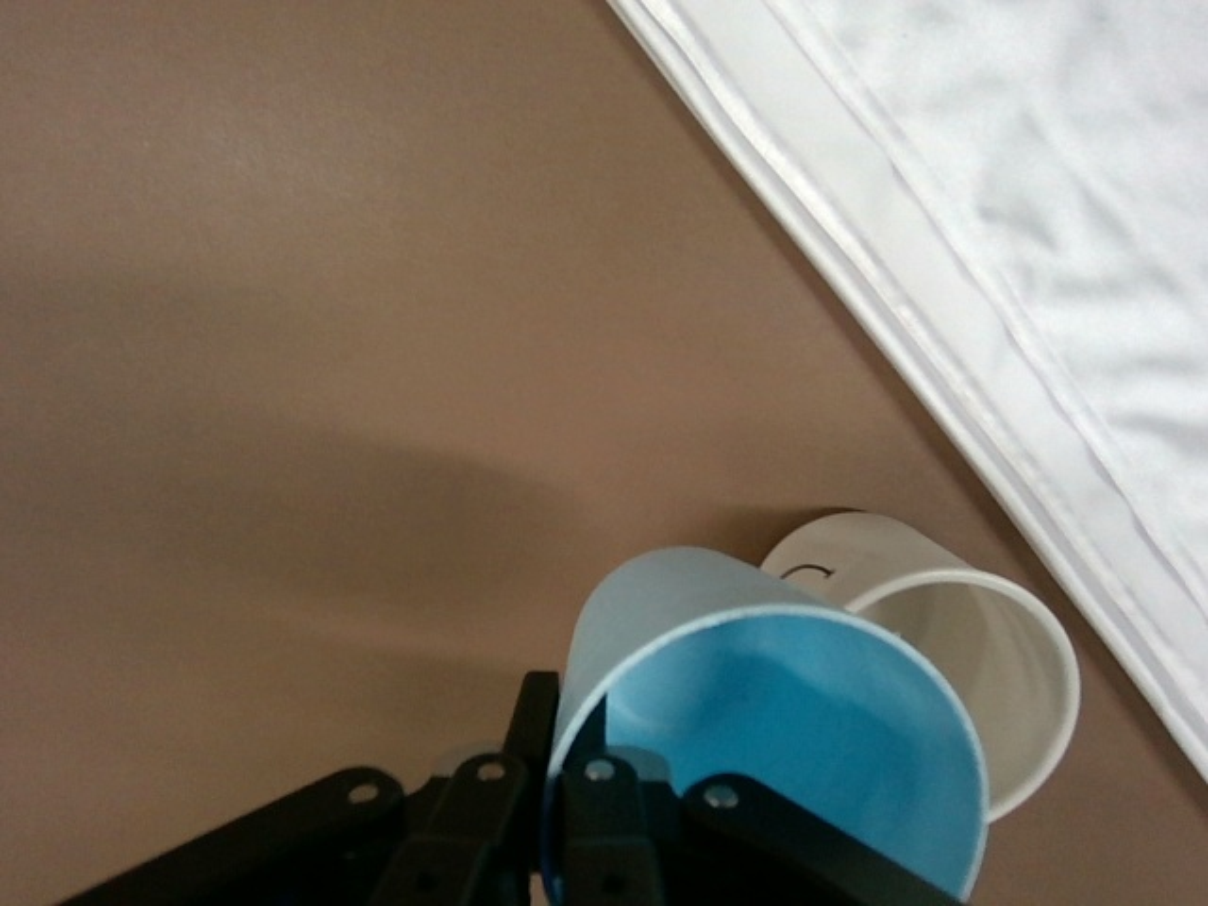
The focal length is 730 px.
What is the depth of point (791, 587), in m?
0.153
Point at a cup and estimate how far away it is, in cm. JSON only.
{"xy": [1005, 652], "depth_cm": 24.5}
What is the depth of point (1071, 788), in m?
0.331
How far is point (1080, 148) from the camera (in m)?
0.275
